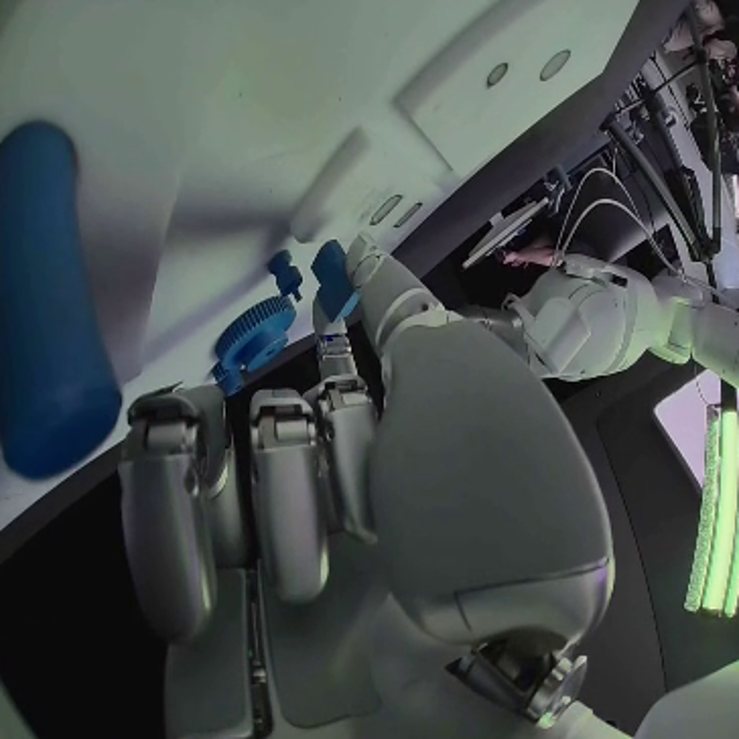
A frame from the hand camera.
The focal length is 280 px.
farther-by the spot at pixel <599, 402> vs the gear seen at <252, 338>:
70.9 inches
distance from camera to the spot at pixel <169, 279>:
3.3 inches
sensor-to-spot at pixel <620, 526> distance:
41.3 inches
